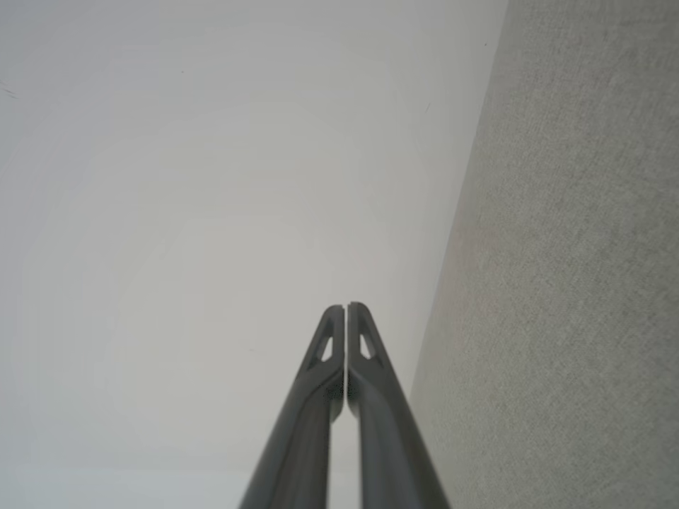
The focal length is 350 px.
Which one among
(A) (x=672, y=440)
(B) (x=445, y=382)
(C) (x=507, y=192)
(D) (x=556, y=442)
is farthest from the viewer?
(B) (x=445, y=382)

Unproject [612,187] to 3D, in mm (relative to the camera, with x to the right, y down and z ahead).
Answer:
(131, -32, 165)

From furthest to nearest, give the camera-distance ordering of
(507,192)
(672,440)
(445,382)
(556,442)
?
(445,382) → (507,192) → (556,442) → (672,440)

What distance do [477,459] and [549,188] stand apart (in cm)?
22.9

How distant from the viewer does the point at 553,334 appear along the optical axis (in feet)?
0.66

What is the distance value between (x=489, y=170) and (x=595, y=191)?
0.473 ft

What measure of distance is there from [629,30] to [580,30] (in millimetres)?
43

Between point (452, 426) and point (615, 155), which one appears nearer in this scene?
point (615, 155)

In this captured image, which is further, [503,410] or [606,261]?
[503,410]

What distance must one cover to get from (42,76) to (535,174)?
55.9cm

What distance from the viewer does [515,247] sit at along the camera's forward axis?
0.825 feet

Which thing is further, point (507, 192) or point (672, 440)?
point (507, 192)

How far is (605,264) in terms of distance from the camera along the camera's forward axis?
16.7 cm

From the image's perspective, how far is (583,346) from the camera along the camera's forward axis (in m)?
0.18

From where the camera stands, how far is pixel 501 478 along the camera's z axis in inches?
9.89

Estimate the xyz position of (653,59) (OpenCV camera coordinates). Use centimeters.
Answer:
(13.6, -8.4, 14.4)

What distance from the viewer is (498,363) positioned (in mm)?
264

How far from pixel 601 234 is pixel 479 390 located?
17.7 centimetres

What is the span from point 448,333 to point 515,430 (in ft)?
0.51

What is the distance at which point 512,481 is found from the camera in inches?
9.39

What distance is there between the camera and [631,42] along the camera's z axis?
6.10 inches

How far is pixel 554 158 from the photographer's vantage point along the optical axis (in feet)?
0.69

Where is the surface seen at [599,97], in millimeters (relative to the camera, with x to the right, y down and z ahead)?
(134, -81, 175)
